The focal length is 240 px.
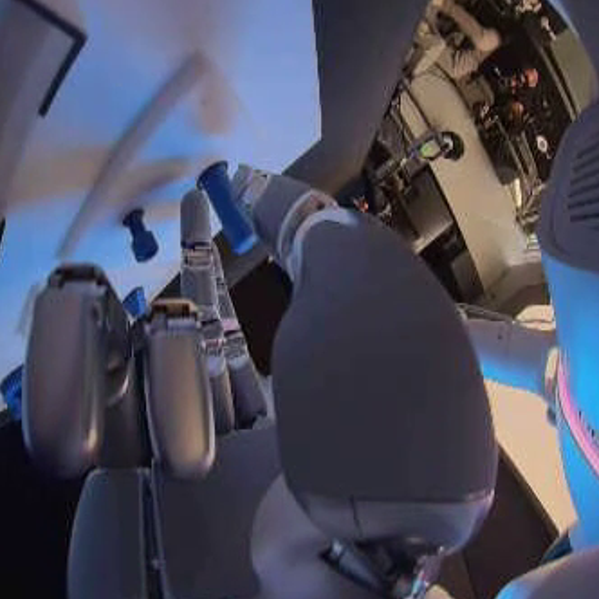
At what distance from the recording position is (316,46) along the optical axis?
0.103m

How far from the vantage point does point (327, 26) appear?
0.308ft

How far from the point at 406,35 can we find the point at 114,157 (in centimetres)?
22.2

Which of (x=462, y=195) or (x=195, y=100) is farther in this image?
(x=462, y=195)

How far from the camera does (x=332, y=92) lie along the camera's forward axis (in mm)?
158

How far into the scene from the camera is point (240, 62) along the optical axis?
3.23 inches

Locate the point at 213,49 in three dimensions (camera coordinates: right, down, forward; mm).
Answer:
(-31, -76, 68)

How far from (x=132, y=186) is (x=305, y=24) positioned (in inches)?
4.05

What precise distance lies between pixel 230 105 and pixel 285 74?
36 mm

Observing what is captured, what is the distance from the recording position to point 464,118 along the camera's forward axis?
1916 mm

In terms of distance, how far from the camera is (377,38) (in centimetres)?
12.9

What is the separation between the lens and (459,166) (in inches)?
85.19

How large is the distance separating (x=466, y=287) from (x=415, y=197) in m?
1.977

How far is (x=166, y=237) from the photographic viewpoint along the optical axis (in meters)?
0.156

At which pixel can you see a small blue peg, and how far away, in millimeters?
(224, 206), 122 millimeters

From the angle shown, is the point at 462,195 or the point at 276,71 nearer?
the point at 276,71

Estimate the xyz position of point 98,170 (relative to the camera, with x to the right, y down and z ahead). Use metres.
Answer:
(-0.080, -0.041, 0.070)
